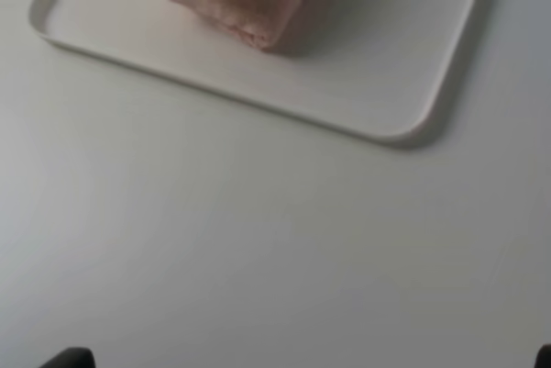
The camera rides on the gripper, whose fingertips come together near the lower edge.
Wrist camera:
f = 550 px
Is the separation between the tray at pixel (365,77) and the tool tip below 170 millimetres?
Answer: no
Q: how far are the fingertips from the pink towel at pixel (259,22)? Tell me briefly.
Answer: 365 millimetres from the fingertips.
